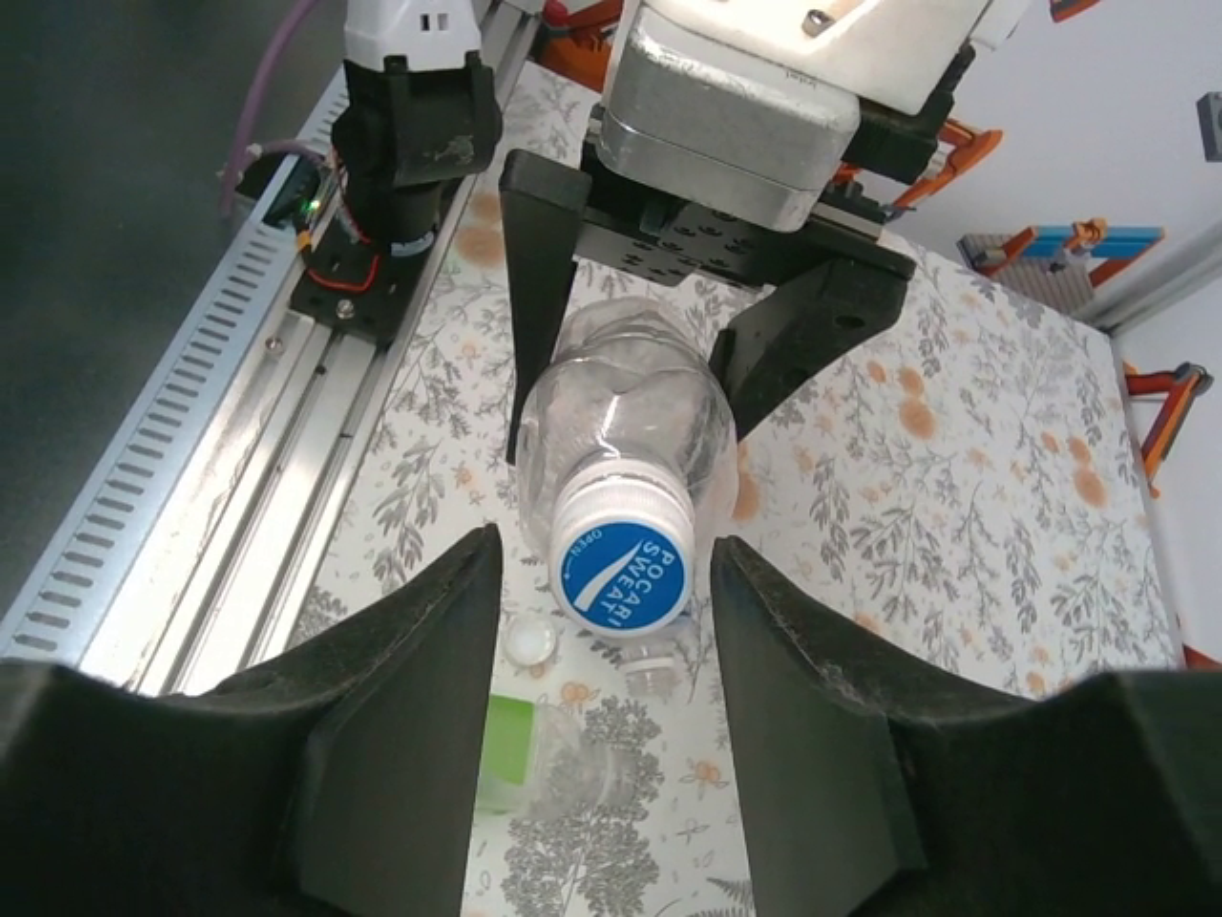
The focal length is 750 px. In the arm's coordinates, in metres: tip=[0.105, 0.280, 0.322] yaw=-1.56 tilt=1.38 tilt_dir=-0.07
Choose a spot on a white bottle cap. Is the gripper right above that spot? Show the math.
White bottle cap: pixel (621, 558)
Spot straight below the gripper: (606, 552)
Gap right in the picture ≈ 0.002 m
Gap up in the picture ≈ -0.002 m
Picture right, in the arm's axes = (cos(yaw), sin(yaw)) = (cos(-1.56), sin(-1.56)) = (0.011, -1.000)
Picture up, in the arm's axes = (-sin(yaw), cos(yaw)) = (1.000, 0.011)
Move = gap right * picture right + gap up * picture up = 0.002 * (0.011, -1.000) + (-0.002) * (1.000, 0.011) = (-0.002, -0.002) m
Target = tip + move = (0.105, 0.280) + (-0.002, -0.002) = (0.103, 0.278) m
Length of the move = sqrt((-0.002)^2 + (-0.002)^2) = 0.003 m
Lined up (within 0.02 m)? 0.003 < 0.02, so yes
